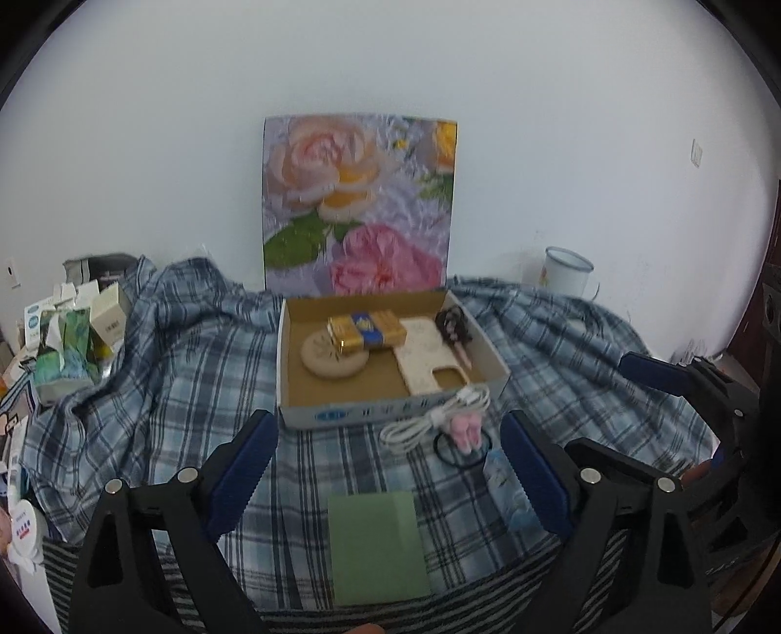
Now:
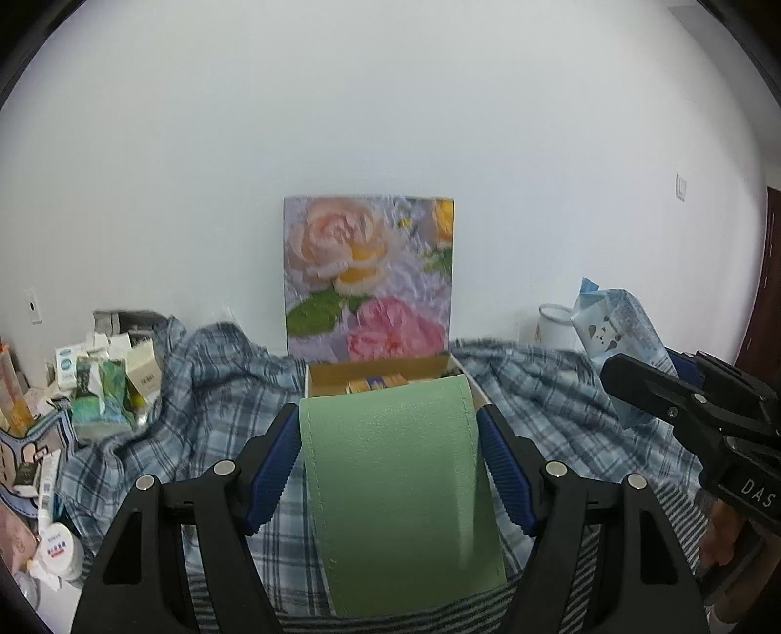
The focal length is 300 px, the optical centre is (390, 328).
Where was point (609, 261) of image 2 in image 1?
[620, 212]
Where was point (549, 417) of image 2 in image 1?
[557, 369]
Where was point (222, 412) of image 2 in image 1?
[188, 357]
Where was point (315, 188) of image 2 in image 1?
[300, 107]
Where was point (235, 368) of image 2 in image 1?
[205, 307]
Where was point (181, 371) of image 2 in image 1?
[147, 313]
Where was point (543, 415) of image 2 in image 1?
[550, 367]
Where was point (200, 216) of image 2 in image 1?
[173, 146]
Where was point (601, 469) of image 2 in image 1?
[613, 435]
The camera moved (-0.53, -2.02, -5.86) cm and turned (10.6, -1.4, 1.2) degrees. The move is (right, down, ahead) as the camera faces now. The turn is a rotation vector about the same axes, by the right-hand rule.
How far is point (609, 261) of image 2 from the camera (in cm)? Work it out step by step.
In image 1: (620, 212)
Lens distortion: too large to triangulate
Depth ≈ 64.1 cm
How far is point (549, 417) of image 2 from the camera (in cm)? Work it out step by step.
In image 1: (557, 369)
Lens distortion: too large to triangulate
Depth ≈ 40.1 cm
